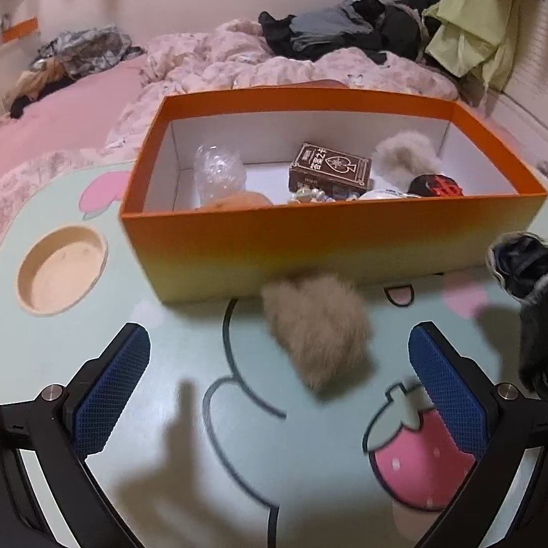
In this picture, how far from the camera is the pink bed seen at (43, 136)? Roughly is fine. Estimated at 63 centimeters.
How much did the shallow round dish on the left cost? The photo doesn't show what the dish cost, so I can't tell.
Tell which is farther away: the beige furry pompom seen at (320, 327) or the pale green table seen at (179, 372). The pale green table is further away.
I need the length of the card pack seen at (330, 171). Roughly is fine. My estimate is 5 centimeters.
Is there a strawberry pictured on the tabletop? Yes, a pink one
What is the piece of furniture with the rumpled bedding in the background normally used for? Sleeping and resting
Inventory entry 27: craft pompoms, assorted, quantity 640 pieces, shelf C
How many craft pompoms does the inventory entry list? The entry lists 640 pieces.
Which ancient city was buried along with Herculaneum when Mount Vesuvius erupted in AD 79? Pompeii
